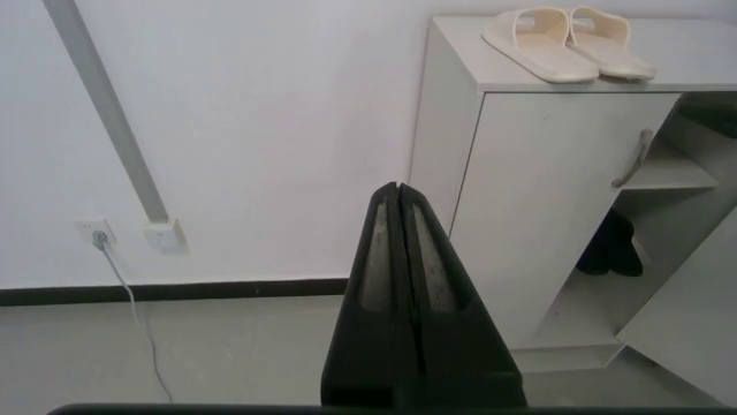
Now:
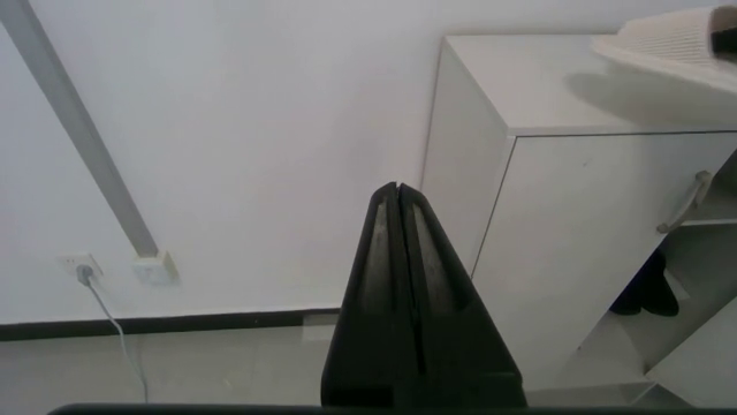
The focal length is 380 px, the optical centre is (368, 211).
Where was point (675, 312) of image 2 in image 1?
[639, 273]
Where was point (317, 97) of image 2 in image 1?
[319, 72]
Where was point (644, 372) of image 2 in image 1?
[614, 334]
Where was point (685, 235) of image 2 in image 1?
[651, 206]
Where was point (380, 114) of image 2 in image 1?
[375, 89]
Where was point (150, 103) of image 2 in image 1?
[169, 75]
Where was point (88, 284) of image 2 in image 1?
[102, 249]
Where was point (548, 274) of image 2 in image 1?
[520, 226]
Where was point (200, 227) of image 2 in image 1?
[209, 195]
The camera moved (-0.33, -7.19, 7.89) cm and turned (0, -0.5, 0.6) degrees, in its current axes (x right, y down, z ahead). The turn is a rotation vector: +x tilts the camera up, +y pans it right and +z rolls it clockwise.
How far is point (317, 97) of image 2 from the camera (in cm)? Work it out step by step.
Same point in image 1: (319, 72)
Lens distortion: small
Corrected for the turn = (319, 72) rotated by (0, 0.5, -0.6) degrees = (321, 73)
Shift in y = 73 - 97 = -24 px
Pixels from centre = 73 - 211 = -138 px
Depth = (focal length · move down - pixels from centre · move ahead) / shift = (380 · (-7.19) - (-138) · 7.89) / (-24) = (-2732.2 - (-1088.82)) / (-24) = -1643.38 / (-24) = 68.5 cm
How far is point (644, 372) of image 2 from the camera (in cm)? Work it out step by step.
Same point in image 1: (614, 334)
Lens distortion: small
Corrected for the turn = (614, 334) rotated by (0, 0.5, -0.6) degrees = (620, 332)
Shift in y = 332 - 372 = -40 px
Pixels from centre = 332 - 211 = 121 px
Depth = (focal length · move down - pixels from centre · move ahead) / shift = (380 · (-7.19) - 121 · 7.89) / (-40) = (-2732.2 - 954.69) / (-40) = -3686.89 / (-40) = 92.2 cm
